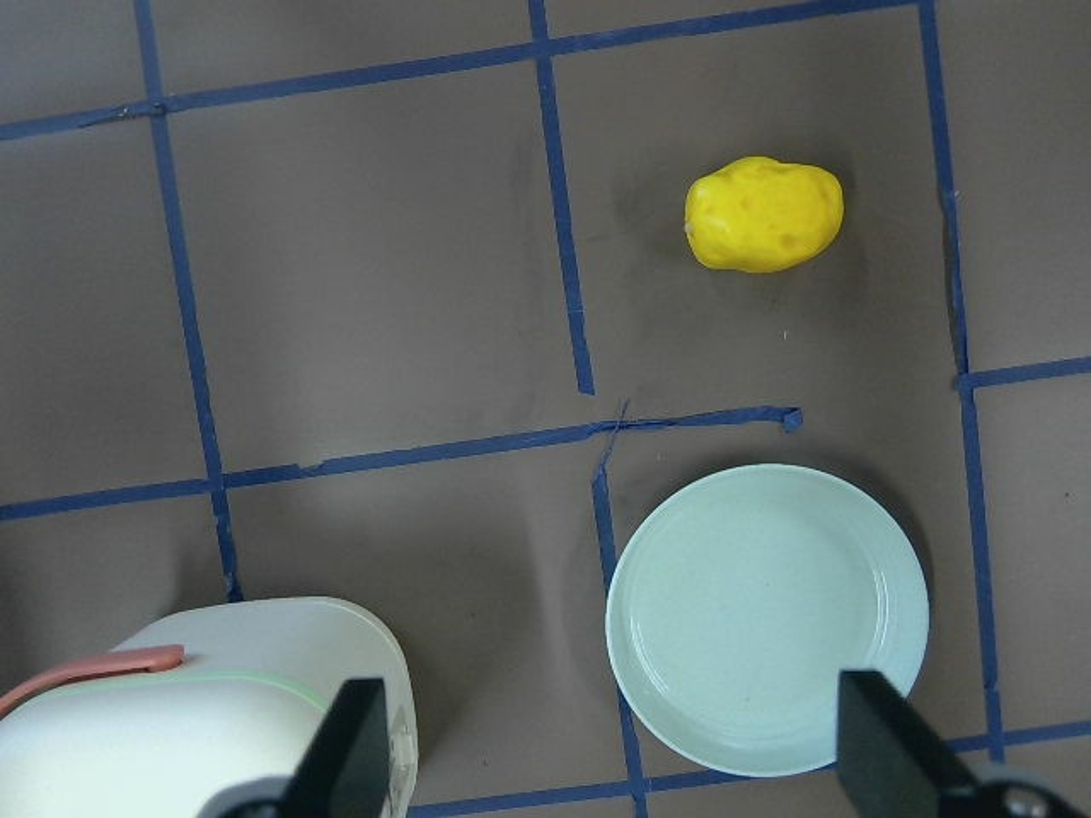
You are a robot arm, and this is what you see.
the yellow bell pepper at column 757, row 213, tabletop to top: 0.044 m
